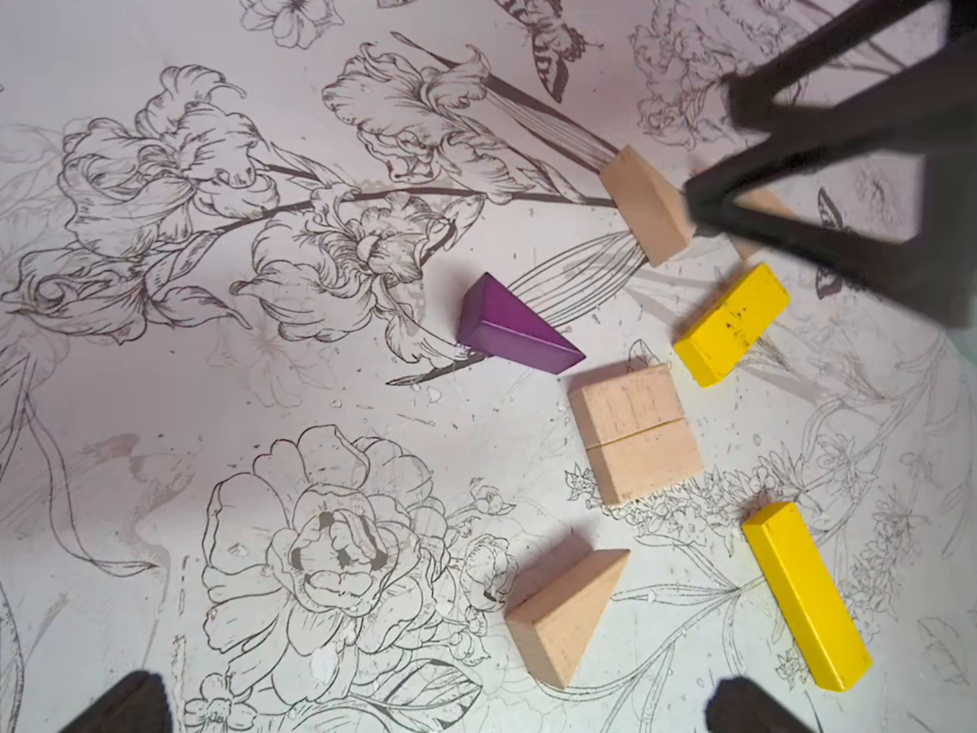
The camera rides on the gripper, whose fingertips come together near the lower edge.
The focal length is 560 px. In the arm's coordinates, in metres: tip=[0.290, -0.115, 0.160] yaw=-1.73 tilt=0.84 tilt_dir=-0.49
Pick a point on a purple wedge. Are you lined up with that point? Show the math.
Purple wedge: pixel (512, 328)
Going straight down, the gripper lands at: (315, 638)
Gap right in the picture ≈ 0.079 m
Gap up in the picture ≈ 0.126 m
Picture right, in the arm's axes = (cos(yaw), sin(yaw)) = (cos(-1.73), sin(-1.73)) = (-0.159, -0.987)
Picture up, in the arm's axes = (-sin(yaw), cos(yaw)) = (0.987, -0.159)
Move = gap right × picture right + gap up × picture up = 0.079 × (-0.159, -0.987) + 0.126 × (0.987, -0.159) = (0.112, -0.098) m
New position = tip + move = (0.290, -0.115) + (0.112, -0.098) = (0.402, -0.213) m
Distance to move = √(0.112² + (-0.098)²) = 0.149 m
Lined up (within 0.02 m)? 0.149 ≥ 0.02, so no
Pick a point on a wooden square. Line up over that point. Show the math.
Wooden square: pixel (633, 442)
Going straight down, the gripper lands at: (315, 638)
Gap right in the picture ≈ 0.155 m
Gap up in the picture ≈ 0.085 m
Picture right, in the arm's axes = (cos(yaw), sin(yaw)) = (cos(-1.73), sin(-1.73)) = (-0.159, -0.987)
Picture up, in the arm's axes = (-sin(yaw), cos(yaw)) = (0.987, -0.159)
Move = gap right × picture right + gap up × picture up = 0.155 × (-0.159, -0.987) + 0.085 × (0.987, -0.159) = (0.059, -0.167) m
New position = tip + move = (0.290, -0.115) + (0.059, -0.167) = (0.349, -0.282) m
Distance to move = √(0.059² + (-0.167)²) = 0.177 m
Lined up before the move (within 0.02 m)? 0.177 ≥ 0.02, so no
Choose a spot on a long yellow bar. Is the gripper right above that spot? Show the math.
Long yellow bar: pixel (803, 596)
Going straight down, the gripper lands at: (315, 638)
Gap right in the picture ≈ 0.257 m
Gap up in the picture ≈ 0.012 m
Picture right, in the arm's axes = (cos(yaw), sin(yaw)) = (cos(-1.73), sin(-1.73)) = (-0.159, -0.987)
Picture up, in the arm's axes = (-sin(yaw), cos(yaw)) = (0.987, -0.159)
Move = gap right × picture right + gap up × picture up = 0.257 × (-0.159, -0.987) + 0.012 × (0.987, -0.159) = (-0.029, -0.256) m
New position = tip + move = (0.290, -0.115) + (-0.029, -0.256) = (0.261, -0.371) m
Distance to move = √((-0.029)² + (-0.256)²) = 0.258 m
Lined up (within 0.02 m)? 0.258 ≥ 0.02, so no
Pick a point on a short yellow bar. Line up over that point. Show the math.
Short yellow bar: pixel (731, 323)
Going straight down, the gripper lands at: (315, 638)
Gap right in the picture ≈ 0.233 m
Gap up in the picture ≈ 0.158 m
Picture right, in the arm's axes = (cos(yaw), sin(yaw)) = (cos(-1.73), sin(-1.73)) = (-0.159, -0.987)
Picture up, in the arm's axes = (-sin(yaw), cos(yaw)) = (0.987, -0.159)
Move = gap right × picture right + gap up × picture up = 0.233 × (-0.159, -0.987) + 0.158 × (0.987, -0.159) = (0.119, -0.255) m
New position = tip + move = (0.290, -0.115) + (0.119, -0.255) = (0.409, -0.370) m
Distance to move = √(0.119² + (-0.255)²) = 0.281 m
Lined up before the move (within 0.02 m)? 0.281 ≥ 0.02, so no
